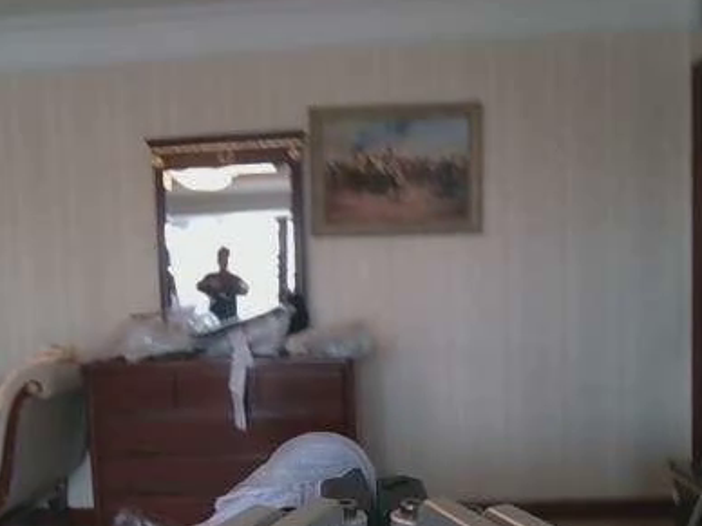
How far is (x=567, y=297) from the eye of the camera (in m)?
3.400

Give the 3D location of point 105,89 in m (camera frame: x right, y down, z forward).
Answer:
(-1.197, -0.843, 3.506)

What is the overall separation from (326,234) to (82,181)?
123.7cm

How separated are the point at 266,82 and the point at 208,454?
1.770m

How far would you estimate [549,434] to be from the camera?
3389 millimetres

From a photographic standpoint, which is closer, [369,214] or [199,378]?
[199,378]

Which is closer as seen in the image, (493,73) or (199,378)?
(199,378)

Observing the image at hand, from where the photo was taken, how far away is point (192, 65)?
349.0cm

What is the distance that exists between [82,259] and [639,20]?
2.884m

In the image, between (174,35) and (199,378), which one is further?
(174,35)

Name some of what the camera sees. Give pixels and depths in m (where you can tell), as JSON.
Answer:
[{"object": "dresser", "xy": [221, 431], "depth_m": 2.959}, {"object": "clothes", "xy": [304, 469]}]

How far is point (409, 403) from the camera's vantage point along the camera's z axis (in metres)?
3.423

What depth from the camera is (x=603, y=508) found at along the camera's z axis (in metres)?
3.353

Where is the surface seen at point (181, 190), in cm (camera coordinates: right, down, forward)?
(-81.4, -34.3, 343.2)

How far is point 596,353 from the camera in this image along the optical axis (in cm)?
338.9

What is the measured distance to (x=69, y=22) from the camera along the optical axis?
138.25 inches

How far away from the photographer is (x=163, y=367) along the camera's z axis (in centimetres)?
297.6

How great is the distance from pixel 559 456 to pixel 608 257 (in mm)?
981
